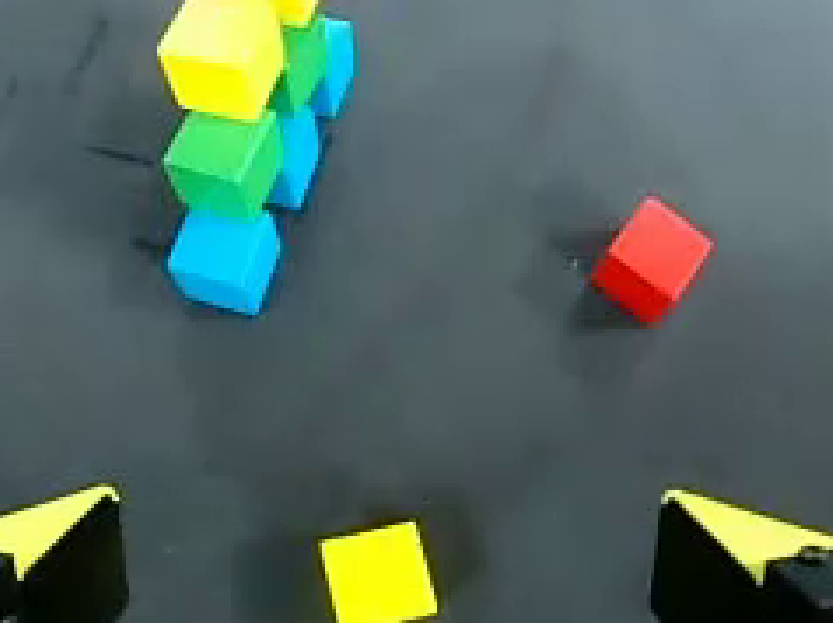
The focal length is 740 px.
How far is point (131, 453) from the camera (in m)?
0.254
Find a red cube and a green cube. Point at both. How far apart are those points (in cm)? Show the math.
Red cube: pixel (659, 250), depth ~ 25.5 cm
Green cube: pixel (225, 162), depth ~ 23.6 cm
Offset in the image plane ~ 15.4 cm
Depth offset = 25.5 - 23.6 = 1.9 cm
Total distance = sqrt(offset in the image plane**2 + depth offset**2) = sqrt(15.4**2 + 1.9**2) = 15.5 cm
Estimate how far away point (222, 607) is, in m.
0.229
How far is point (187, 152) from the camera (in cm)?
23.7
